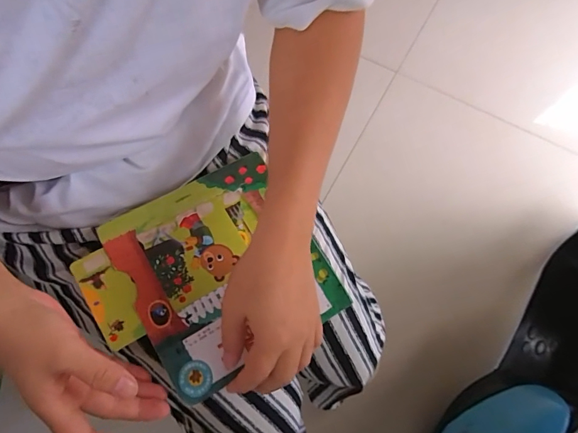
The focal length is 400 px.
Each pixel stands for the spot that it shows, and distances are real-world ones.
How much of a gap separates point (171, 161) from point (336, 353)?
0.252 metres

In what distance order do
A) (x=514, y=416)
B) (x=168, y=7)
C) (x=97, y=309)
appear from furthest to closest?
(x=514, y=416), (x=97, y=309), (x=168, y=7)

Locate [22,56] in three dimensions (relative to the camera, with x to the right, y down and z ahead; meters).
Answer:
(-0.145, -0.087, 0.197)

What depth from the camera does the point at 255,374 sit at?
12.22 inches

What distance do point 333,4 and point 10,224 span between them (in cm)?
36.2

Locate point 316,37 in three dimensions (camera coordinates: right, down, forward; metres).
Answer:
(0.019, -0.143, 0.321)

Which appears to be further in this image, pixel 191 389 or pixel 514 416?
pixel 514 416

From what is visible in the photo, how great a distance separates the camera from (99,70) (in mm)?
236

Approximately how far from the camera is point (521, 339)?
79.0 cm

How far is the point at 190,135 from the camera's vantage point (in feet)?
1.250

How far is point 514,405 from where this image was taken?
0.656 metres

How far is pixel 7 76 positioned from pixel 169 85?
0.364 feet

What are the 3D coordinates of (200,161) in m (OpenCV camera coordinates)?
(-0.096, -0.058, 0.408)

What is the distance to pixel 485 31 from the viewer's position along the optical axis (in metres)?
1.648

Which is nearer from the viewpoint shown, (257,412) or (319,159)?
(319,159)

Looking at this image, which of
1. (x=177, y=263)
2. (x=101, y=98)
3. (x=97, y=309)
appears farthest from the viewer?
(x=177, y=263)

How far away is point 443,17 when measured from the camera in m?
1.657

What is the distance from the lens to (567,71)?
1.602 metres

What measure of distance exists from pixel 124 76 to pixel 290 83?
133mm

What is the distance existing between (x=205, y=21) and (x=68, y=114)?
11.0 centimetres

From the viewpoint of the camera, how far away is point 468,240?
1.132 meters

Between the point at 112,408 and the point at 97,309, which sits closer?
the point at 112,408

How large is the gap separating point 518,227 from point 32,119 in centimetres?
109.8
